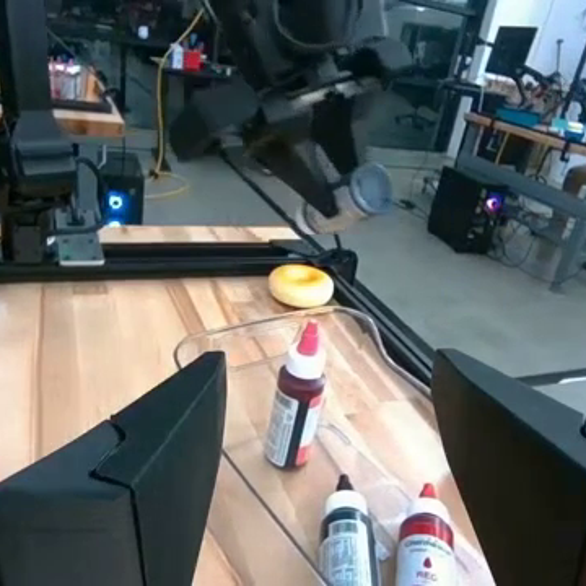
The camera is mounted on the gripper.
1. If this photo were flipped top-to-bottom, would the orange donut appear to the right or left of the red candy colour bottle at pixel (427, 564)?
Left
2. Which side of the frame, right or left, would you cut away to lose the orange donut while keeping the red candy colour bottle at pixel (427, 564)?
Left
